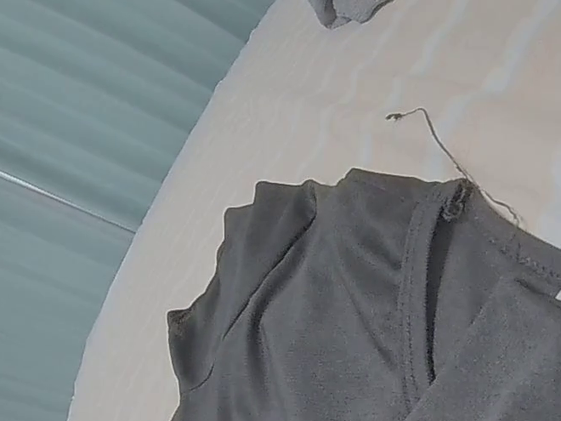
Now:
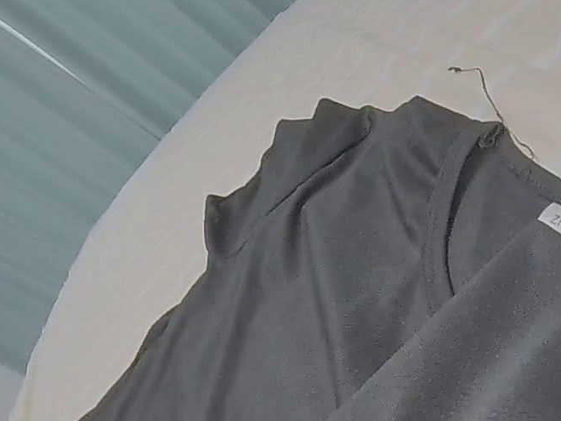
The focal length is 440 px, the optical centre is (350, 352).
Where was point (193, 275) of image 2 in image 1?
[170, 408]
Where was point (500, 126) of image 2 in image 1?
[465, 183]
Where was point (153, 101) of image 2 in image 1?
[120, 197]
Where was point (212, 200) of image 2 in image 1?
[173, 316]
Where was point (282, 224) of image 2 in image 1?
[243, 344]
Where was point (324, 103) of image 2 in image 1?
[261, 186]
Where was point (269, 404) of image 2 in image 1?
out of view
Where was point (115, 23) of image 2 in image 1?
[64, 129]
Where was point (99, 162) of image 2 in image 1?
[82, 268]
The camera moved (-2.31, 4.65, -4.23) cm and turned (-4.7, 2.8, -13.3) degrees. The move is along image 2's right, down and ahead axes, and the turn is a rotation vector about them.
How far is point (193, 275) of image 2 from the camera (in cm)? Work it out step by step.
Match in image 1: (170, 408)
Lens distortion: too large to triangulate
Depth by eye ≈ 40.3 cm
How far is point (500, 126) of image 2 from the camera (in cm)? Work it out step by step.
Match in image 1: (465, 183)
Lens distortion: too large to triangulate
Depth by eye ≈ 19.9 cm
